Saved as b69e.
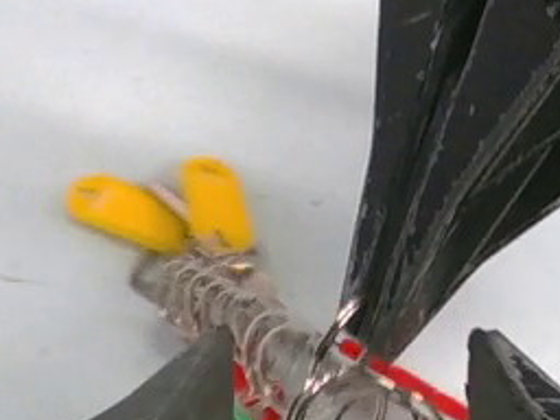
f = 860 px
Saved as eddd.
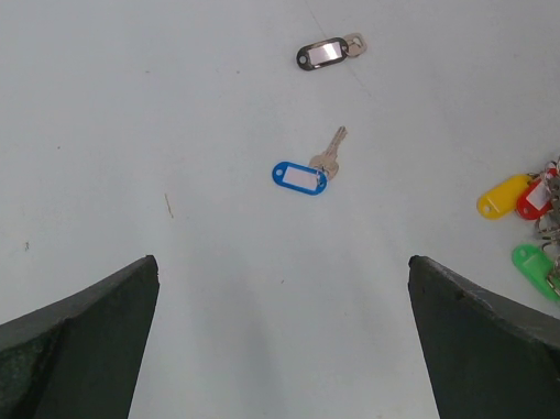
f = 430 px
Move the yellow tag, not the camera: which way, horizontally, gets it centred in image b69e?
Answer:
Right.
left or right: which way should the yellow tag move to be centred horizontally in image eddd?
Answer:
Left.
